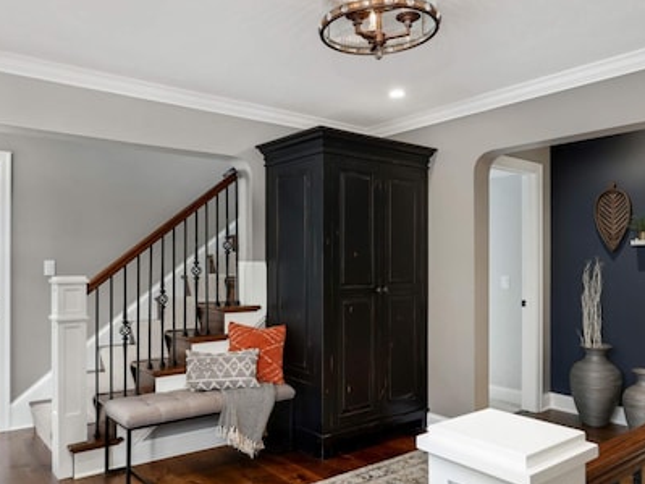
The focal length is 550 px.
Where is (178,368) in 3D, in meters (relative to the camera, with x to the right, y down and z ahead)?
(-0.99, 0.86, 3.69)

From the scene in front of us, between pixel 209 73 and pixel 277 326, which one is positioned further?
pixel 277 326

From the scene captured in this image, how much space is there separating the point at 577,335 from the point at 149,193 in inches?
156

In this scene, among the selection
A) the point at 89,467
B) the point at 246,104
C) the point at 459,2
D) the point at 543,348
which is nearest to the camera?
the point at 459,2

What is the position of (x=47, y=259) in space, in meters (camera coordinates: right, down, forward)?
(-2.24, 0.15, 4.37)

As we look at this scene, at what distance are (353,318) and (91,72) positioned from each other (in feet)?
7.54

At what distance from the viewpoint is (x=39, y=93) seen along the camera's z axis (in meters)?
3.16

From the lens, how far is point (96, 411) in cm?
363

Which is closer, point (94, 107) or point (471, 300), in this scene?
point (94, 107)

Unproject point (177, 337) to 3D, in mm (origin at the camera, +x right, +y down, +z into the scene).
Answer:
(-1081, 707, 4004)

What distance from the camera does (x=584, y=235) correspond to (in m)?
4.81

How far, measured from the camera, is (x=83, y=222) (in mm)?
4609

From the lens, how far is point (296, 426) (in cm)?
383

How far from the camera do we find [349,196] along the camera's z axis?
387cm

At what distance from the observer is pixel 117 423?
3182mm

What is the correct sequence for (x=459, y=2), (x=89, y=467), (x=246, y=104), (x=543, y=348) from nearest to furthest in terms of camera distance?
1. (x=459, y=2)
2. (x=89, y=467)
3. (x=246, y=104)
4. (x=543, y=348)

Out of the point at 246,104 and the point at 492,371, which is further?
the point at 492,371

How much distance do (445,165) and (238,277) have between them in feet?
5.91

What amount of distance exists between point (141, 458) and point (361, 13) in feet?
9.66

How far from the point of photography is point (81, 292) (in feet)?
10.9

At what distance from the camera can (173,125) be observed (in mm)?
3707

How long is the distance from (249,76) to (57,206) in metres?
2.14

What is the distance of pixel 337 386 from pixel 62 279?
1.91m
